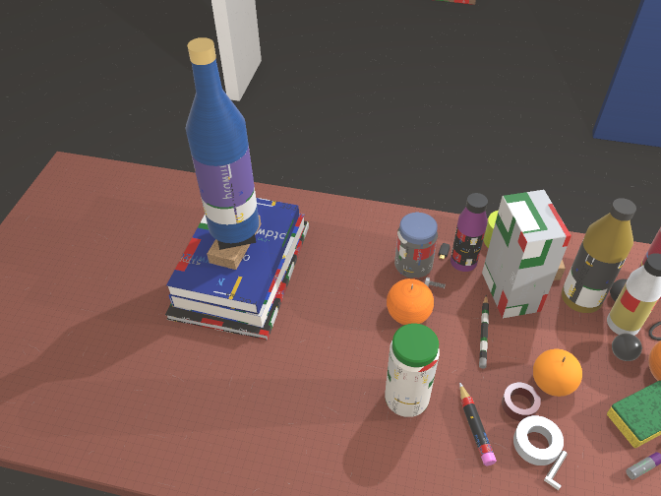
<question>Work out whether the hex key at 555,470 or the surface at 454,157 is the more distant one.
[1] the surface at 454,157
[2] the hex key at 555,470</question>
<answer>1</answer>
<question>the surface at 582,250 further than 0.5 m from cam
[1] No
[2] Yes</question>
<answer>2</answer>
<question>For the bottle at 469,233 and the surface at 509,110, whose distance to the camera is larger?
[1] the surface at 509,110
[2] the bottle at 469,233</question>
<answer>1</answer>
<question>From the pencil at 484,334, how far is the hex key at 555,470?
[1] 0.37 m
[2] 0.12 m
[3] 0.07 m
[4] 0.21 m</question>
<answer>4</answer>
